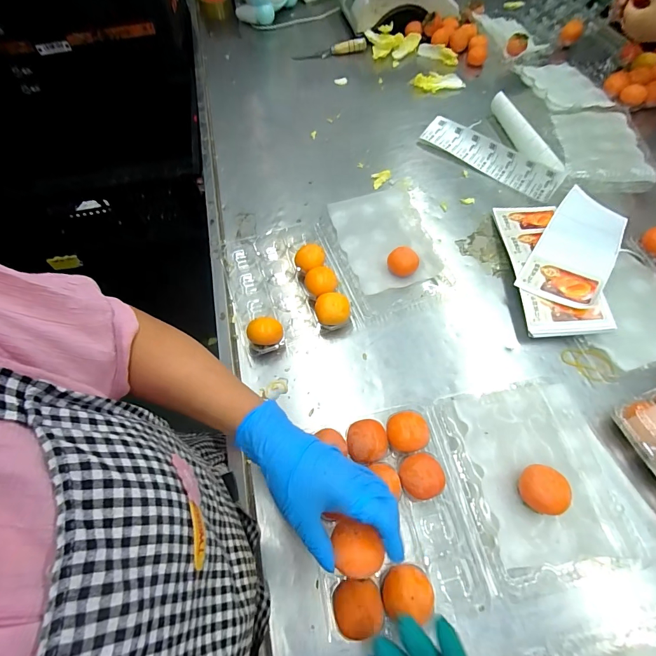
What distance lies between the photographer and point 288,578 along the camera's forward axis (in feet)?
1.33

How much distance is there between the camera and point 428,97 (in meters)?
0.86

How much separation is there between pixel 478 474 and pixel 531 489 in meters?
0.05

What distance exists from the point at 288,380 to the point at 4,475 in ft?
1.21

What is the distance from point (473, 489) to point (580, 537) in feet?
0.42

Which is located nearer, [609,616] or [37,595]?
[37,595]

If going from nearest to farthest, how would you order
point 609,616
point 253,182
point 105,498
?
point 105,498
point 609,616
point 253,182

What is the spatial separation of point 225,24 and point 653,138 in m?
1.22

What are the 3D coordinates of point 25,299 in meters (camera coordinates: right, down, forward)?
(-0.206, -0.019, 0.244)

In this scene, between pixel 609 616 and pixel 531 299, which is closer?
pixel 609 616

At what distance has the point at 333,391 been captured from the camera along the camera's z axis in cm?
50.8

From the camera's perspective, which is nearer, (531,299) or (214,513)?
(214,513)

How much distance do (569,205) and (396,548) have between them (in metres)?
0.63

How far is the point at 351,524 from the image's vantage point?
32.3cm

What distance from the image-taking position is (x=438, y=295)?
57.3 cm

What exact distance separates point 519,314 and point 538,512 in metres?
0.28

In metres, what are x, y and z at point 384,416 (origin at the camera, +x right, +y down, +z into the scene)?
(0.075, 0.116, 0.469)

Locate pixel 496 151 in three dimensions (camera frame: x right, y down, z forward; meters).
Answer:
(0.329, -0.345, 0.700)

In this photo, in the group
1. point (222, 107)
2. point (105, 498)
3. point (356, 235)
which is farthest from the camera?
point (222, 107)

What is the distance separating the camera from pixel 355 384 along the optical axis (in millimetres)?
511

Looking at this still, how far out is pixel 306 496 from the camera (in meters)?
0.30

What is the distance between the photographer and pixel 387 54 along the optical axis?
3.072ft

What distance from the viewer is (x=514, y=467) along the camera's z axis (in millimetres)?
446
